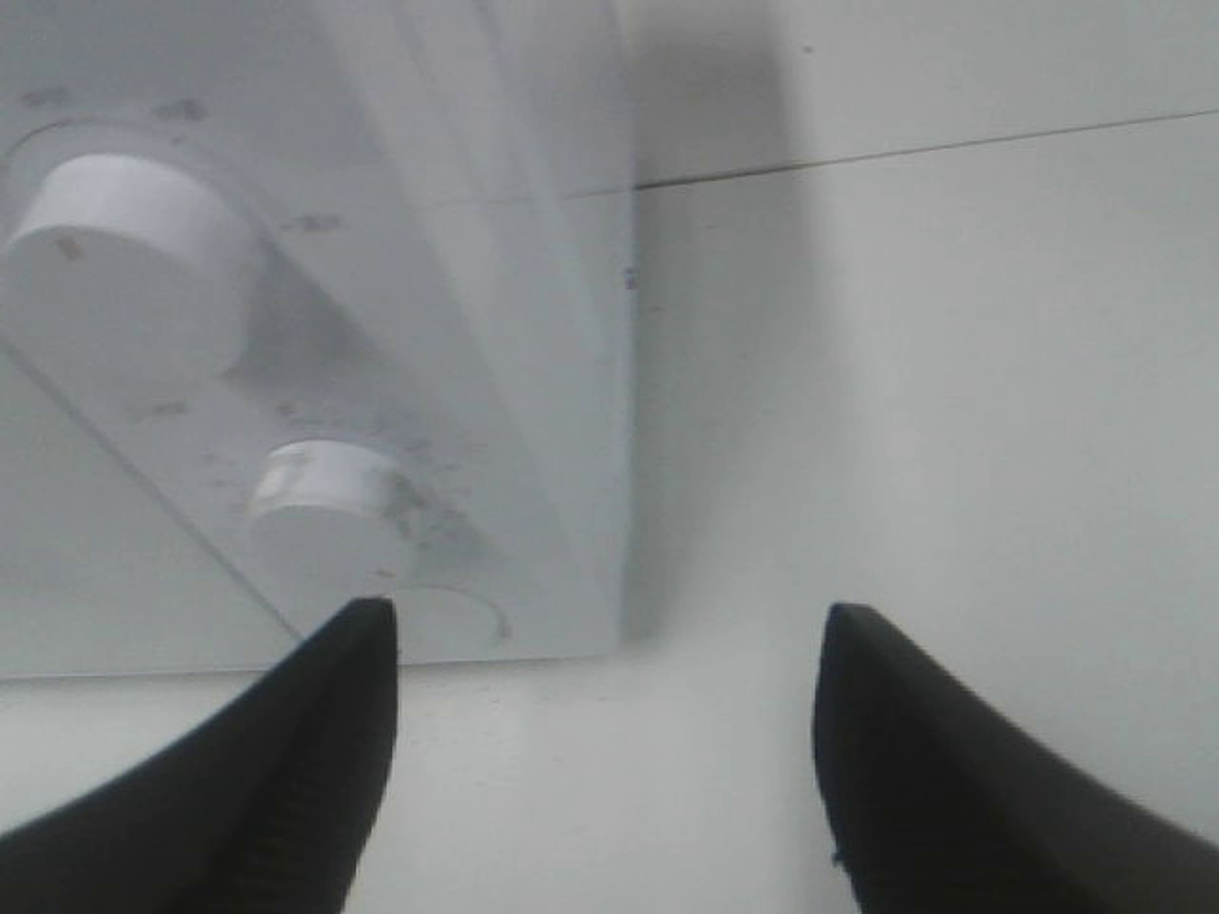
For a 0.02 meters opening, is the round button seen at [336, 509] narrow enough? nope
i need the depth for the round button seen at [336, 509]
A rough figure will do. Estimated at 0.19 meters.
